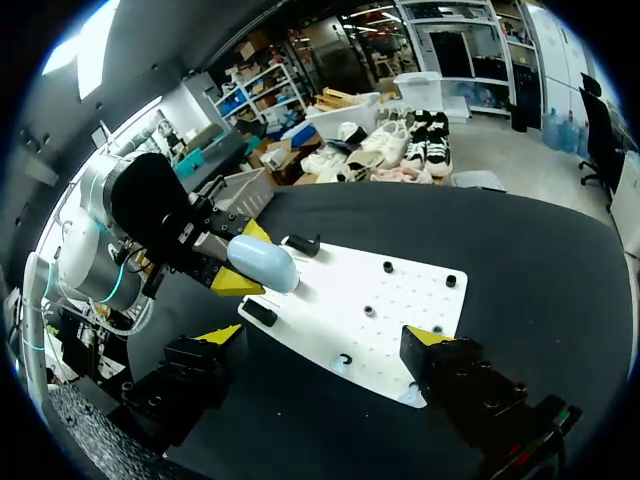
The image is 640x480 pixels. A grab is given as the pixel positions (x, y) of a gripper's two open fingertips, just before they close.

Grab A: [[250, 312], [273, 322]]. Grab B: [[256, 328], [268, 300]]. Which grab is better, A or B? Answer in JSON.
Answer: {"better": "B", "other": "too_narrow"}

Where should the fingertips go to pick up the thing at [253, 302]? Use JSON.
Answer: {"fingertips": [[255, 327], [270, 302]]}

